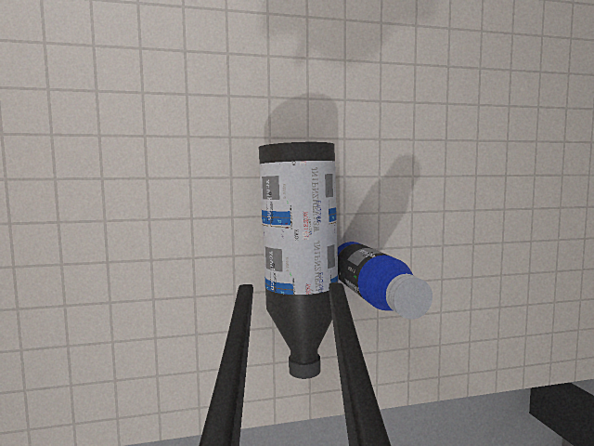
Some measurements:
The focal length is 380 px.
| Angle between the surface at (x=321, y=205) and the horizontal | 23° |
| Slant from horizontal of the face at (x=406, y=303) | 0° |
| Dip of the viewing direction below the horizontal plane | 77° |
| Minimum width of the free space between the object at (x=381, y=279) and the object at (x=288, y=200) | 0.5 cm |
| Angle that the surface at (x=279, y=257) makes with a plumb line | 46° |
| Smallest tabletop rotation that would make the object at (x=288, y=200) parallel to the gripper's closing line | 88° |
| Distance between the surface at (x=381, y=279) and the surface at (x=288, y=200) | 9.6 cm |
